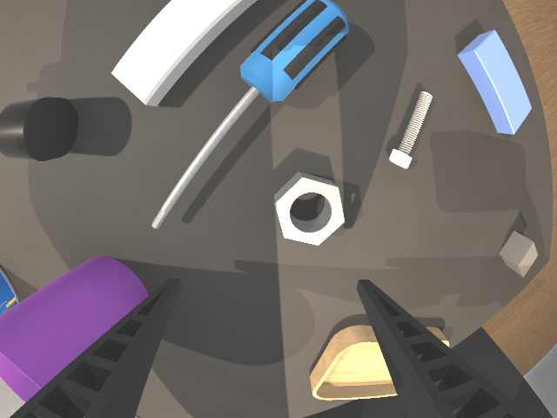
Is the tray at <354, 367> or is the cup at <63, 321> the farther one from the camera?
the tray
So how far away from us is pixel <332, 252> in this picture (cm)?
11.9 cm
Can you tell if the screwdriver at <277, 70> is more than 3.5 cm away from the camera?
yes
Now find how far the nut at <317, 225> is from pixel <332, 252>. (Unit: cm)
2.2 cm
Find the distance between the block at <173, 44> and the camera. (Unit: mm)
76 mm
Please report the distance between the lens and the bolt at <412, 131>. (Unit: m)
0.095 m
